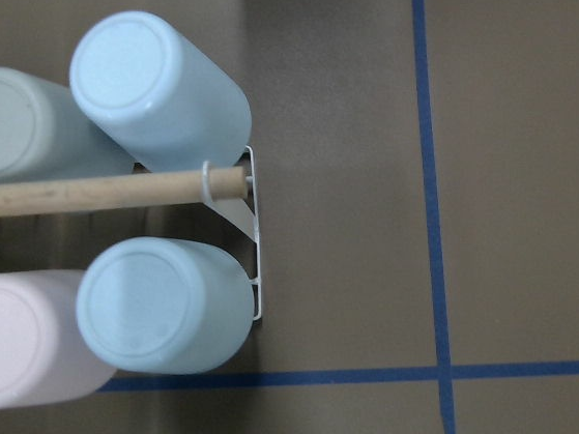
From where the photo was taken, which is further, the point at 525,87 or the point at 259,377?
the point at 525,87

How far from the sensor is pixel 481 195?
1.183 feet

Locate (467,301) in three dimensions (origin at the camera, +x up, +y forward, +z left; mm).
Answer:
(-63, 351, -131)

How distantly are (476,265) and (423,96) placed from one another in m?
0.135

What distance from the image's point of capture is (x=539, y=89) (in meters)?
0.370

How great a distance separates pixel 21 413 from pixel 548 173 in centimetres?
42.9

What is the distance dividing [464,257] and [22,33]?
1.277 ft

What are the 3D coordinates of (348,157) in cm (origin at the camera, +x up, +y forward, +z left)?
(4.5, 36.6, -4.5)

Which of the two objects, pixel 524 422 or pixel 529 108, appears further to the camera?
pixel 529 108

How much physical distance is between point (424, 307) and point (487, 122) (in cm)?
15.0

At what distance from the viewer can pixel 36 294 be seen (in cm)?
21.1

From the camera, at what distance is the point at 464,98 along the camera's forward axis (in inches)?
14.57

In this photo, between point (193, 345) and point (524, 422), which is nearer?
point (193, 345)

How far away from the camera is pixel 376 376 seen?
0.346m

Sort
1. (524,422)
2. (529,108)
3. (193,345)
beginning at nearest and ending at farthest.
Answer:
(193,345) → (524,422) → (529,108)

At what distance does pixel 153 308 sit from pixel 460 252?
24.0 cm

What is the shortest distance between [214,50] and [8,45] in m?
0.166

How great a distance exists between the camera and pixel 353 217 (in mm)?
360

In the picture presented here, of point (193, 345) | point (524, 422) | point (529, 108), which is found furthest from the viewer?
point (529, 108)

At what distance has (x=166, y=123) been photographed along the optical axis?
221mm

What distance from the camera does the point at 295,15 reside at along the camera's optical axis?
38.2cm

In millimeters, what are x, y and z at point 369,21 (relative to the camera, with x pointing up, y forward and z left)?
(156, 380, -63)

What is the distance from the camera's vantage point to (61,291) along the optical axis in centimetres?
22.2
